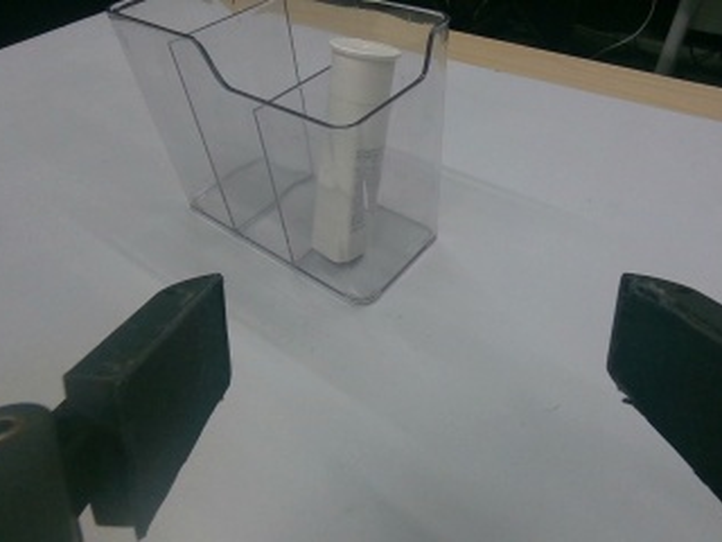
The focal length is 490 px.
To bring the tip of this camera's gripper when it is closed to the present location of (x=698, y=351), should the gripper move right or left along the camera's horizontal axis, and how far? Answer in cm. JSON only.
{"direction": "right", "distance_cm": 3.7}

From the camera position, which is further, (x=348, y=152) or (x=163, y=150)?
(x=163, y=150)

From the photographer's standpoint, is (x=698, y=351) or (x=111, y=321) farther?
(x=111, y=321)

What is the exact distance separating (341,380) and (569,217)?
141 millimetres

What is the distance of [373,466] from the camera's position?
0.165 metres

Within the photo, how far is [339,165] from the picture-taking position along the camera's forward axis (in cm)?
15.9

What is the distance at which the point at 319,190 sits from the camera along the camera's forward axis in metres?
0.175

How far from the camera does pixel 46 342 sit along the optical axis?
213mm

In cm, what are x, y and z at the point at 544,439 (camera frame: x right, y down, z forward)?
(6.3, 5.8, 16.7)

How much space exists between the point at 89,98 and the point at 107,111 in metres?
0.032

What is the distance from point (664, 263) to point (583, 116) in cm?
12.7

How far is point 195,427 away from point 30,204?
26.3 centimetres

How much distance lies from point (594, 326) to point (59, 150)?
33.3 centimetres

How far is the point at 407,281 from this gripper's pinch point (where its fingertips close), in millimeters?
109

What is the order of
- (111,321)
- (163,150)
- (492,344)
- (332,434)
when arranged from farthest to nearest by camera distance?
(163,150), (111,321), (492,344), (332,434)

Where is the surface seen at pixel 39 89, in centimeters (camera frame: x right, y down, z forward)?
(-25.2, -14.3, 38.9)

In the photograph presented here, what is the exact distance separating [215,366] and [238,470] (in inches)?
3.61

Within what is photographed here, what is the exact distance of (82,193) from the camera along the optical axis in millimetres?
288

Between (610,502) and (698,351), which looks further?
(610,502)

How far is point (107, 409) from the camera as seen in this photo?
0.064m

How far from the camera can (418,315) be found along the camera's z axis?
20.7 centimetres

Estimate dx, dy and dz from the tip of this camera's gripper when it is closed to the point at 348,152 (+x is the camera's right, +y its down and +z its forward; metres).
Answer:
(-0.016, -0.044, 0.042)

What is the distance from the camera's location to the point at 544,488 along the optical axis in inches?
6.12

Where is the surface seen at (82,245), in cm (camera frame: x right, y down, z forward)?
(-14.4, -1.3, 25.6)

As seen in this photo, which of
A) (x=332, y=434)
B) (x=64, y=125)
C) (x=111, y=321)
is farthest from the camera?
(x=64, y=125)

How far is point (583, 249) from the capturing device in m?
0.226

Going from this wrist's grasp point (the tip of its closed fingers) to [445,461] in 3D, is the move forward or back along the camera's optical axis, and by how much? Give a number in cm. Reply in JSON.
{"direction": "forward", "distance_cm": 5.2}
